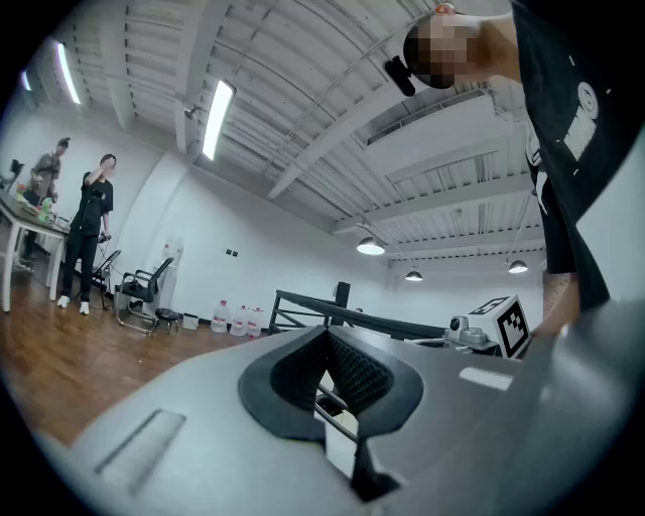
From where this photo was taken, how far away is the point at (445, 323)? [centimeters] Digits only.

334.9

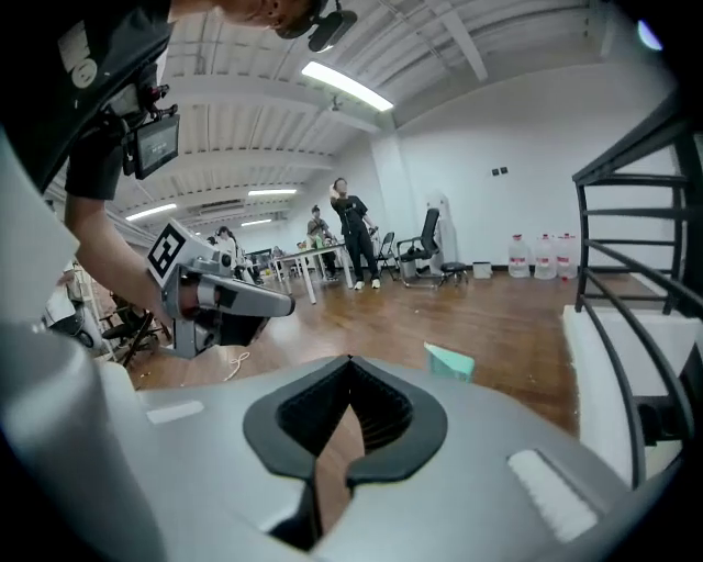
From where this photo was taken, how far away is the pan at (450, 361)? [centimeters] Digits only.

57.0

